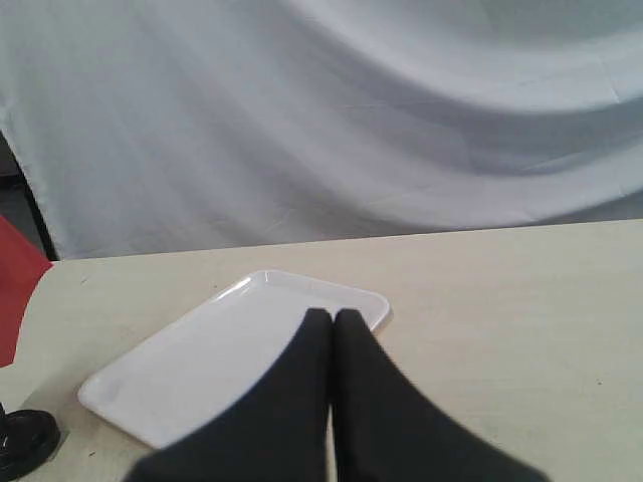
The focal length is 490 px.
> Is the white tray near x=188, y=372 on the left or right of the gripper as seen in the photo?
It's left for the white tray near x=188, y=372.
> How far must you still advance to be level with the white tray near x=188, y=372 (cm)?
28.9 cm along the approach axis.
